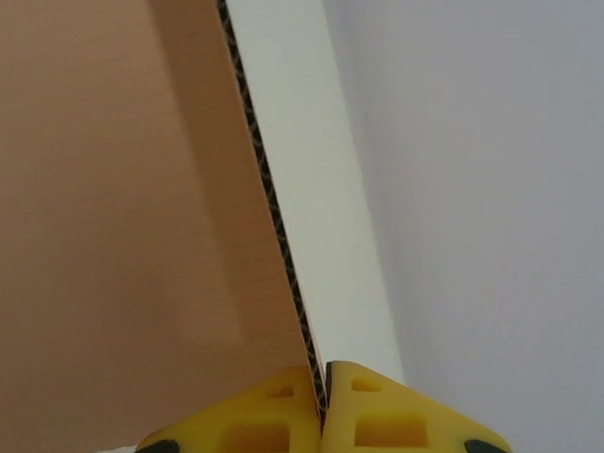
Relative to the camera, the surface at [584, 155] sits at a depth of 373 millimeters.
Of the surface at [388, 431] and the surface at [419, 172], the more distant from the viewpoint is the surface at [419, 172].
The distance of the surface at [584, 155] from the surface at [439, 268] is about 159 millimeters.
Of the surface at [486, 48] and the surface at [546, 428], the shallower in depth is the surface at [486, 48].
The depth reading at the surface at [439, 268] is 441 millimeters.
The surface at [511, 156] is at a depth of 393 millimeters.
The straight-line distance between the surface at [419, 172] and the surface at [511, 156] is 81 millimeters.
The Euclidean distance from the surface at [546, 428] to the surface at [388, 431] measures 458 millimeters.
